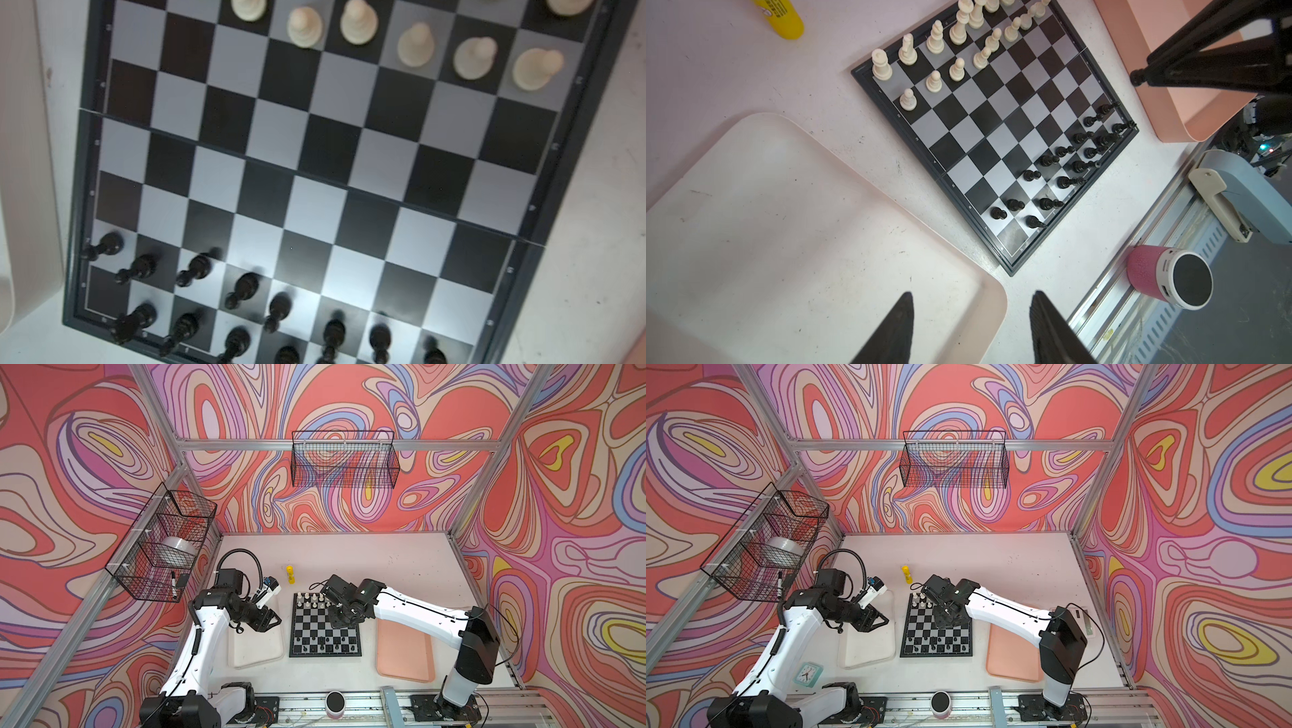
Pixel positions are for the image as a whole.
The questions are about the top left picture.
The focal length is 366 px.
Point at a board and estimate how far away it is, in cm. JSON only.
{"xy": [317, 154], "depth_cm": 18.3}
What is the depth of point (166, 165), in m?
0.20
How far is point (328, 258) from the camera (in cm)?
19.2
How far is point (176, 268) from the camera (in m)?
0.21
